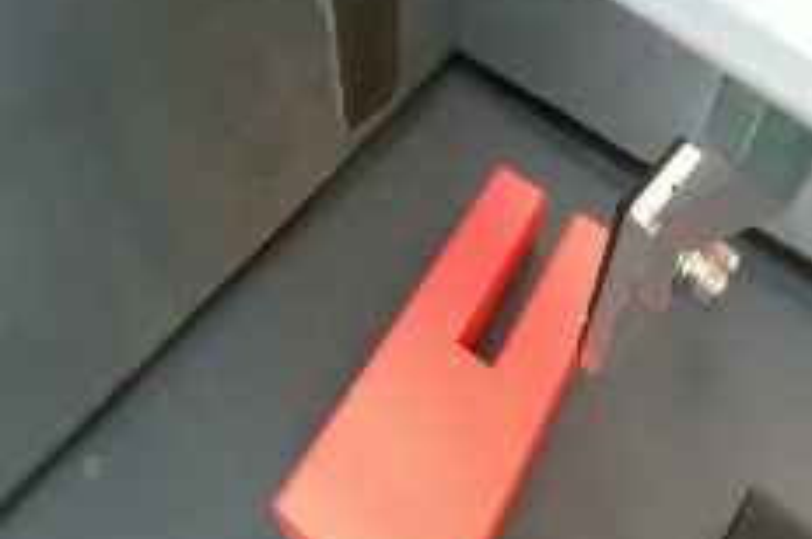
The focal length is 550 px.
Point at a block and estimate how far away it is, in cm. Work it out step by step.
Position in the image: (411, 481)
Opposite edges: (364, 370), (533, 454)
Apparent size = √((533 − 364)² + (454 − 370)²) = 189 px
Physical size ≈ 6.5 cm
Distance from the camera = focal length × physical size ÷ apparent size = 550 × 6.5 ÷ 189 = 18.9 cm
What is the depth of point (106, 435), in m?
0.215
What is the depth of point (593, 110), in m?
0.290
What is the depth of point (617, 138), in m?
0.286
